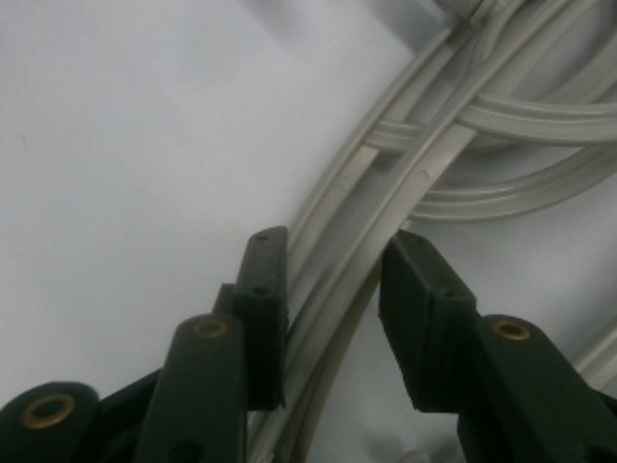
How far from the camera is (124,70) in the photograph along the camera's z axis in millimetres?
144

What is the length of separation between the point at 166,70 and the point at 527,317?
14.2 cm

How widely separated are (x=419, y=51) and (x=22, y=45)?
140mm

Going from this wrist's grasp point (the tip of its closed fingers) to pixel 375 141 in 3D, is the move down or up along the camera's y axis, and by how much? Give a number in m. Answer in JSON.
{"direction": "up", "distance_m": 0.030}

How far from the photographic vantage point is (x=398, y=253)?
0.087 meters

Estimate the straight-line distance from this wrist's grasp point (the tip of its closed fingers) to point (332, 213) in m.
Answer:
0.011

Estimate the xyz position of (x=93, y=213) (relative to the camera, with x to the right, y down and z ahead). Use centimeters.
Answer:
(-7.3, -0.6, 14.0)

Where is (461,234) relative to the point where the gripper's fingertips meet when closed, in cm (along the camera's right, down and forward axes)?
(4.1, -0.6, 1.5)

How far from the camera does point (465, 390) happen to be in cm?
6.8

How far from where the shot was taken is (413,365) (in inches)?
2.96

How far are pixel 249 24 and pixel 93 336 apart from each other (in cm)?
11.8

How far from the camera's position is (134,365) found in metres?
0.134

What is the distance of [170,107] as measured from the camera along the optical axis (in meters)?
0.142

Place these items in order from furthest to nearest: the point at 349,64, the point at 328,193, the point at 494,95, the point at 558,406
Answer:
the point at 349,64, the point at 328,193, the point at 494,95, the point at 558,406

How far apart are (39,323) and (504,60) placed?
15.4cm

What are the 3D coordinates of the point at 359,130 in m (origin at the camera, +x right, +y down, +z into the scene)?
(0.014, -0.027, 0.112)

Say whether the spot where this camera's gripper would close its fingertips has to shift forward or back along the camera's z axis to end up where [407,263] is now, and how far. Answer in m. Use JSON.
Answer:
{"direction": "back", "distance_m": 0.030}

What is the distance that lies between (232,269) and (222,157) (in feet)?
0.123

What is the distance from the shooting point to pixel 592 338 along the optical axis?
12.0 cm

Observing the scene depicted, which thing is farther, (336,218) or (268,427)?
(336,218)

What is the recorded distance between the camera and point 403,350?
0.264 ft

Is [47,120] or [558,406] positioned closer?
[558,406]

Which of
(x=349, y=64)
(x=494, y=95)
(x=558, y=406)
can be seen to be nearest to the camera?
(x=558, y=406)

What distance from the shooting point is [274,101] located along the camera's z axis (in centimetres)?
14.0

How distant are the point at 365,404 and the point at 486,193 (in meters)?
0.072

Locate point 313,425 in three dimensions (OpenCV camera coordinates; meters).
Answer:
(0.001, 0.051, 0.109)
